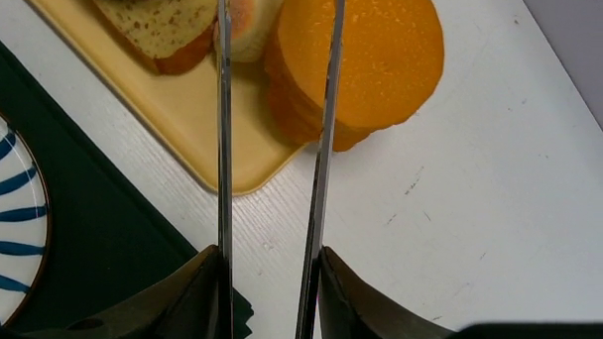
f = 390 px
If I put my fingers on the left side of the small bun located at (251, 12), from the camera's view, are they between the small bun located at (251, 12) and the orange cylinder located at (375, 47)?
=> no
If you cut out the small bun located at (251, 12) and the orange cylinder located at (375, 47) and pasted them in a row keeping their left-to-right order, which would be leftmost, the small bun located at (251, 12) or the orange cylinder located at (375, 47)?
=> the small bun
